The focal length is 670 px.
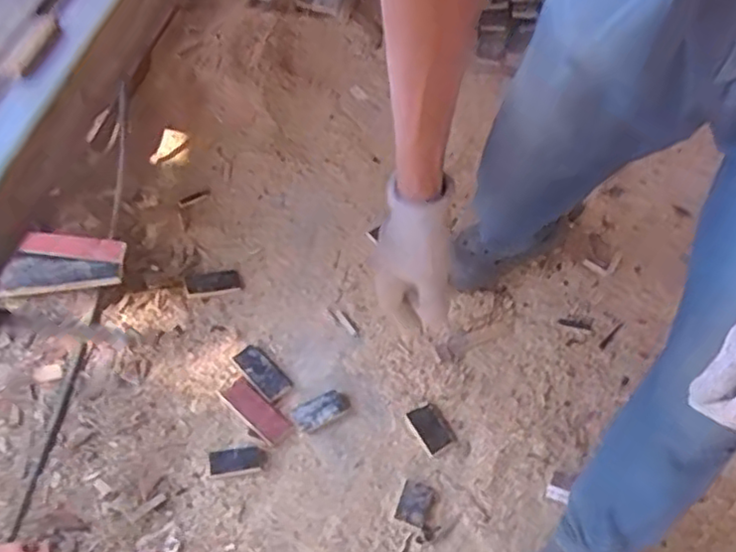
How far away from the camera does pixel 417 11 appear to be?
491mm

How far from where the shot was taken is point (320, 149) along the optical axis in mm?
1552

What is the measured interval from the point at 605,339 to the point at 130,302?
885mm

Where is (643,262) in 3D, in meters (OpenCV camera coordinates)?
(0.540, -0.026, 1.320)

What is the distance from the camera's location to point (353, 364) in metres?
1.230

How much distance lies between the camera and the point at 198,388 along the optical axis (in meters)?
1.178

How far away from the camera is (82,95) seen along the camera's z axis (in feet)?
1.662

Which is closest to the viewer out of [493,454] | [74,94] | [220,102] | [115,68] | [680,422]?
[74,94]

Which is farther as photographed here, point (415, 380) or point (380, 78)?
point (380, 78)

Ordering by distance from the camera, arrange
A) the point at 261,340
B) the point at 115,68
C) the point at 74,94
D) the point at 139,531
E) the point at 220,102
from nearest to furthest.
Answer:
the point at 74,94, the point at 115,68, the point at 139,531, the point at 261,340, the point at 220,102

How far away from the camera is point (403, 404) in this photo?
46.80 inches

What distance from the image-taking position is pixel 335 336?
1.271 metres

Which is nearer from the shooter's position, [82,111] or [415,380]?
[82,111]

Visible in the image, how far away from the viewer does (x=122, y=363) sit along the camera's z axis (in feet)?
3.830

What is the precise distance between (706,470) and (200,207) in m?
1.093

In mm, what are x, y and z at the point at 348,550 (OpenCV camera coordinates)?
(-31, 426, 1035)

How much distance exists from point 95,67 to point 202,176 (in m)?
0.991

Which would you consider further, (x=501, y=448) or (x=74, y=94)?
(x=501, y=448)

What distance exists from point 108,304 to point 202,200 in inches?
13.26

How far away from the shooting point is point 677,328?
0.686 m

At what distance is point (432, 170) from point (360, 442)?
686 mm

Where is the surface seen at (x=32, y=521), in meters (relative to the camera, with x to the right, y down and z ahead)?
(-0.499, 0.366, 0.995)

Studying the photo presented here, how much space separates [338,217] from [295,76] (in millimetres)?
405
